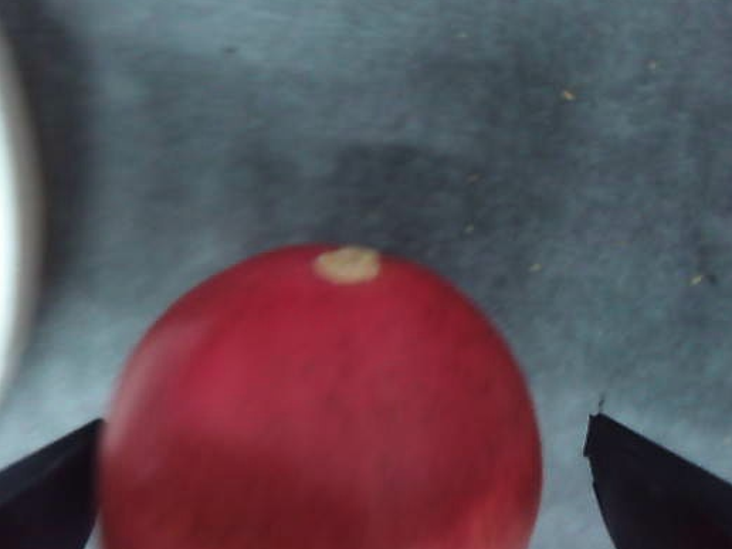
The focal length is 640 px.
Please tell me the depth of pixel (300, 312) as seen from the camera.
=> 9.7 cm
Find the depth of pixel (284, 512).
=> 8.1 cm
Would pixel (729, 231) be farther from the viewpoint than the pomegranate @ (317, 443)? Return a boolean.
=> true
